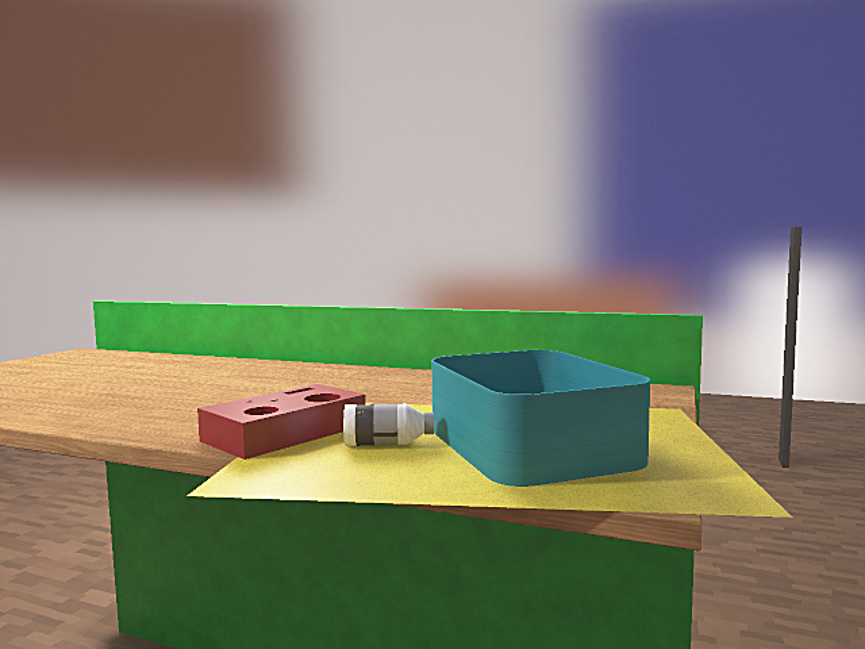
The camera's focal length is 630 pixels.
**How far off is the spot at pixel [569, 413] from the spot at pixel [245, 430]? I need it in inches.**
16.1

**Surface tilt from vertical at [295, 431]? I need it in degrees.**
0

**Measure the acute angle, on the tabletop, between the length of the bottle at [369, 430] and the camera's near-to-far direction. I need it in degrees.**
88

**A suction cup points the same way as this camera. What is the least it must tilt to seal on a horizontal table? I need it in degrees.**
83

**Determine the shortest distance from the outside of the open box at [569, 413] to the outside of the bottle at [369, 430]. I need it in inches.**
0.4

